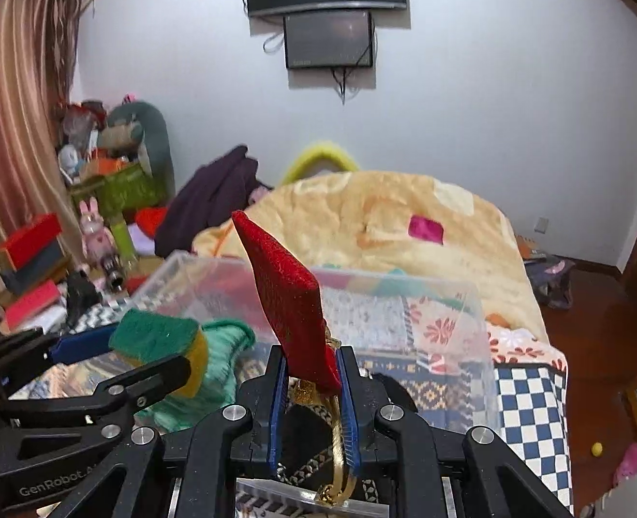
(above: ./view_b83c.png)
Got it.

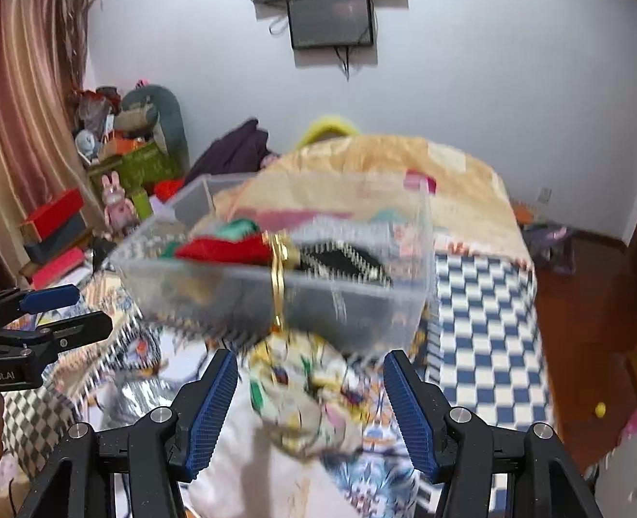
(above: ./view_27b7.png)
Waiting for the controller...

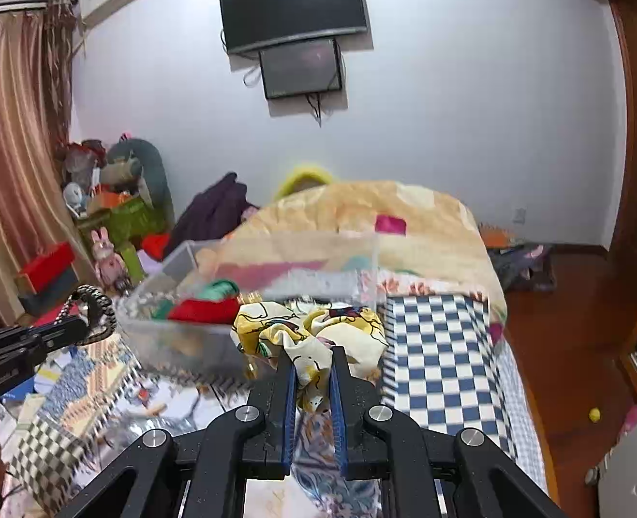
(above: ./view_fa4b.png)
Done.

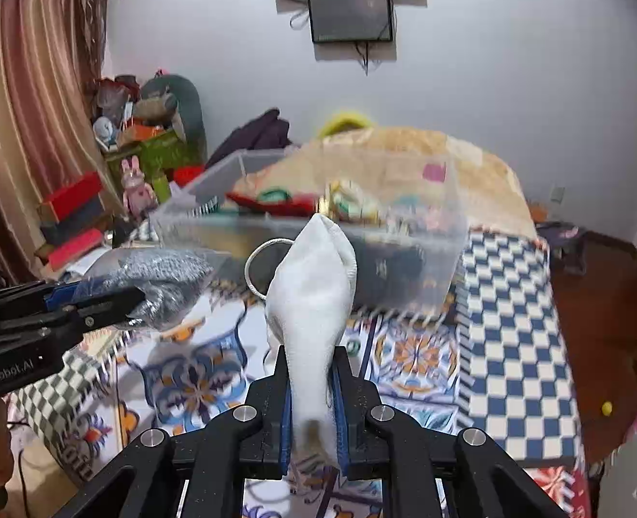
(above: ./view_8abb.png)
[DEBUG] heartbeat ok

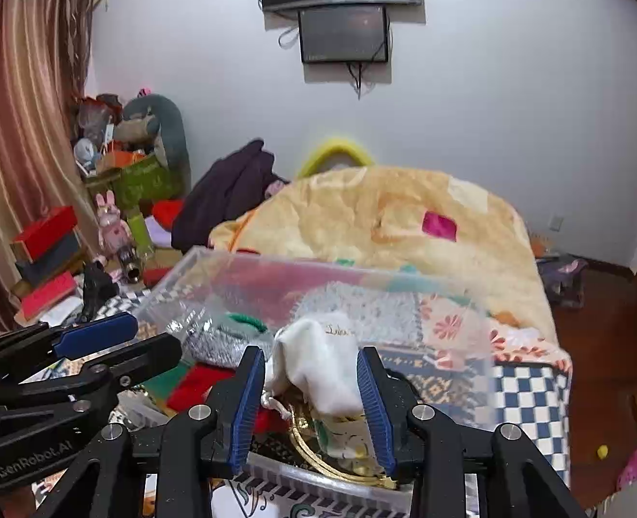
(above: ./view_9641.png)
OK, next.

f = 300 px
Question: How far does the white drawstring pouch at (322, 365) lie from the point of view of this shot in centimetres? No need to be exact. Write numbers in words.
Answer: Twelve centimetres.

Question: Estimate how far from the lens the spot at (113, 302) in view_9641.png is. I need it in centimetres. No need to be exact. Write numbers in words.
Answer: Thirty-three centimetres.

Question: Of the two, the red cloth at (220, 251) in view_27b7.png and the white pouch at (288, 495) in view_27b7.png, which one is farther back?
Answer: The red cloth.

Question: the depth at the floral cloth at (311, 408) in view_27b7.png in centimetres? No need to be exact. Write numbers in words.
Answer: Thirteen centimetres.

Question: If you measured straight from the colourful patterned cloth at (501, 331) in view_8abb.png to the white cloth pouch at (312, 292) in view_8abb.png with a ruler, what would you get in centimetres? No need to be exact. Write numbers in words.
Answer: Seventeen centimetres.

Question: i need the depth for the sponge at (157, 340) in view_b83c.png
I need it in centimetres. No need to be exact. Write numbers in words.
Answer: Fifteen centimetres.

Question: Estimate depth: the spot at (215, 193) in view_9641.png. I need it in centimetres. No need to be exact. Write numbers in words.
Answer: Eighty-two centimetres.

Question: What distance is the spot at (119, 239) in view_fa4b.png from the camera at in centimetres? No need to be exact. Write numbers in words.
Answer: One hundred forty-two centimetres.

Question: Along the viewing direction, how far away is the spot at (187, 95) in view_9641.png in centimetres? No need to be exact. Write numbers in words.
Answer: One hundred forty-two centimetres.

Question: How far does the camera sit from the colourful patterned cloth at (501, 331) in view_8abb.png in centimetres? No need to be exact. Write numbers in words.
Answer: Twenty centimetres.

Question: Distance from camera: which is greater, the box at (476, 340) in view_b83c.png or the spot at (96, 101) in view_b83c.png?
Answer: The spot at (96, 101) in view_b83c.png.

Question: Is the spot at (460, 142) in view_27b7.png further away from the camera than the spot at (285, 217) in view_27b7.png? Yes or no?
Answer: Yes.

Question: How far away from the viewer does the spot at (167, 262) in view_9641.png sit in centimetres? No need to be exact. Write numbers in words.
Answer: Ninety-one centimetres.

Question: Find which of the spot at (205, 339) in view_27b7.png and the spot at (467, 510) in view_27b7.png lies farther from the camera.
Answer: The spot at (205, 339) in view_27b7.png.

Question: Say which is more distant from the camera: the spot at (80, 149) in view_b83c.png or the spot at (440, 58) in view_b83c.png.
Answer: The spot at (80, 149) in view_b83c.png.

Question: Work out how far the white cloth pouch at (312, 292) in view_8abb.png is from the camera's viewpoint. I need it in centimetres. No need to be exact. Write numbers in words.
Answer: Twelve centimetres.

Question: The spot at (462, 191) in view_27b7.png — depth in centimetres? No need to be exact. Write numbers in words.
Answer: Sixty-eight centimetres.

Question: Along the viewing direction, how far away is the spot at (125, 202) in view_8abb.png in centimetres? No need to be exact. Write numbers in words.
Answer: One hundred two centimetres.

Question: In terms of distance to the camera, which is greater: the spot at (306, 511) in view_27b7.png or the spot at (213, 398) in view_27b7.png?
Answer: The spot at (306, 511) in view_27b7.png.

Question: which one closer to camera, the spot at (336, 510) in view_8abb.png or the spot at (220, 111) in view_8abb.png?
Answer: The spot at (336, 510) in view_8abb.png.

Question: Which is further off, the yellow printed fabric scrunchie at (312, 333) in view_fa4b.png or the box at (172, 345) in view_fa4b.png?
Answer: The box.

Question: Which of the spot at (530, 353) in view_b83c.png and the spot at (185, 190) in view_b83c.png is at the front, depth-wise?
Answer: The spot at (530, 353) in view_b83c.png.

